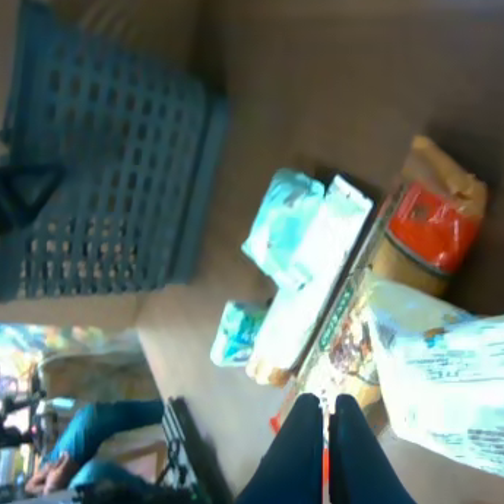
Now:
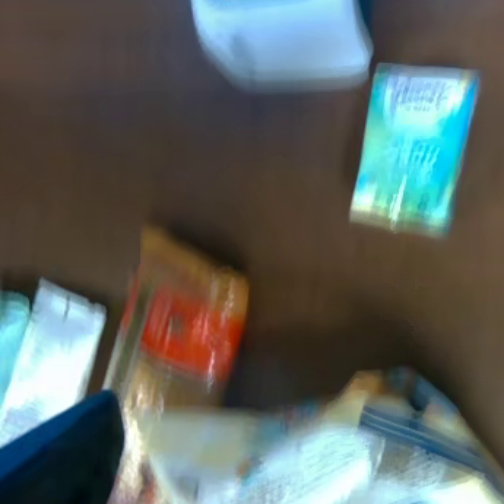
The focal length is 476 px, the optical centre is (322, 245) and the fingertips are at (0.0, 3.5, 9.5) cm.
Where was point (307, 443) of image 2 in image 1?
[491, 329]
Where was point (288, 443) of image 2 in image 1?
[473, 324]
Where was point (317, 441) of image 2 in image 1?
[501, 330]
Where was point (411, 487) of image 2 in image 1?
out of view
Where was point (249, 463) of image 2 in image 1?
[435, 331]
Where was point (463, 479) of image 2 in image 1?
out of view
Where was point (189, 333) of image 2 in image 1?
[426, 222]
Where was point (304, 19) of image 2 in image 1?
out of view
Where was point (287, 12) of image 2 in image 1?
out of view
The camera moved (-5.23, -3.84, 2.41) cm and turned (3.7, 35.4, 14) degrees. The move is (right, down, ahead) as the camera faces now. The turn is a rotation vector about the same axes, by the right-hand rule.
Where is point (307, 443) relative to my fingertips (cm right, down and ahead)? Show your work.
In image 1: (491, 329)
Lens distortion: small
Corrected for the turn = (491, 329) rotated by (-3.7, -35.4, -14) degrees = (209, 352)
Shift in x = 209 - 307 = -98 px
Pixels from centre = 209 - 322 = -113 px
Depth = (focal length × move right - pixels from centre × move ahead) / shift = (476 × (-5.23) - (-113) × 2.41) / (-98) = (-2489.48 - (-272.33)) / (-98) = -2217.15 / (-98) = 22.6 cm
Right of the camera = (x - centre x) × depth / focal length = (307 - 322) × 22.6 / 476 = -0.7 cm
Down from the camera = (y - centre y) × depth / focal length = (443 - 245) × 22.6 / 476 = 9.4 cm
Offset = (right, down, depth) - fingertips = (-0.7, 9.4, 22.6) - (0.0, 3.5, 9.5) = (-0.7, 5.9, 13.1) cm
Between the fingers? no
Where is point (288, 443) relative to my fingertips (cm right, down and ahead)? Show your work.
In image 1: (473, 324)
Lens distortion: small
Corrected for the turn = (473, 324) rotated by (-3.7, -35.4, -14) degrees = (191, 353)
Shift in x = 191 - 288 = -97 px
Pixels from centre = 191 - 322 = -131 px
Depth = (focal length × move right - pixels from centre × move ahead) / shift = (476 × (-5.23) - (-131) × 2.41) / (-97) = (-2489.48 - (-315.71)) / (-97) = -2173.77 / (-97) = 22.4 cm
Right of the camera = (x - centre x) × depth / focal length = (288 - 322) × 22.4 / 476 = -1.6 cm
Down from the camera = (y - centre y) × depth / focal length = (443 - 245) × 22.4 / 476 = 9.3 cm
Offset = (right, down, depth) - fingertips = (-1.6, 9.3, 22.4) - (0.0, 3.5, 9.5) = (-1.6, 5.8, 12.9) cm
Between the fingers? no
